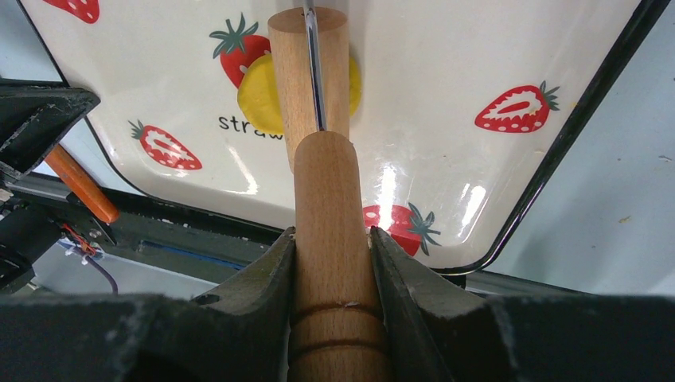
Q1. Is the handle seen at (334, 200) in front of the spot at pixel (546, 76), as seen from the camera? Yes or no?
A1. Yes.

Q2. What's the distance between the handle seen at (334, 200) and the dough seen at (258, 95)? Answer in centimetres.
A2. Going straight from the handle seen at (334, 200) to the dough seen at (258, 95) covers 13.2 cm.

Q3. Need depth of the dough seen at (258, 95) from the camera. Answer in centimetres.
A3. The camera's distance to the dough seen at (258, 95) comes out to 22.7 cm.

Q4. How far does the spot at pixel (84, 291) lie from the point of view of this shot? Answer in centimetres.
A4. Looking through the camera, the spot at pixel (84, 291) is about 67.9 cm away.

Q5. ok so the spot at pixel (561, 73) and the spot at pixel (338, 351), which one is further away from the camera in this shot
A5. Measured from the camera, the farther of the spot at pixel (561, 73) and the spot at pixel (338, 351) is the spot at pixel (561, 73).

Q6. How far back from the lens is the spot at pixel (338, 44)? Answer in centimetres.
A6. The camera's distance to the spot at pixel (338, 44) comes out to 16.4 cm.

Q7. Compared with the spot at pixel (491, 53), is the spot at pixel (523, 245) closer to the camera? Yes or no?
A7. No.

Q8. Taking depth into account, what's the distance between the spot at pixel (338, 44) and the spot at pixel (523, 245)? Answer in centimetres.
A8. The spot at pixel (338, 44) and the spot at pixel (523, 245) sit about 21.5 cm from each other.

